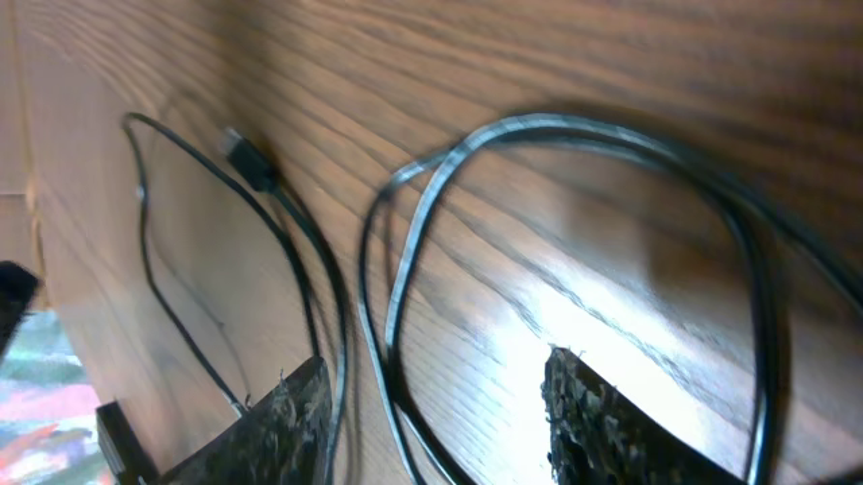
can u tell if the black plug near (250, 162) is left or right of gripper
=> Pretty sure it's left.
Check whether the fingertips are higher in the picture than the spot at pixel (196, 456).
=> Yes.
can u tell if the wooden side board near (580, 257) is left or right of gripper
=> Pretty sure it's right.
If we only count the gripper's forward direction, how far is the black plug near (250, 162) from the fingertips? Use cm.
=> Something like 13.8 cm.
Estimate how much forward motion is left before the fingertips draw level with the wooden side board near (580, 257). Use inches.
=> 1.5 in along the approach axis.
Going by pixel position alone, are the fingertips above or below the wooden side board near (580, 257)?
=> In the picture, the fingertips are below the wooden side board near (580, 257).
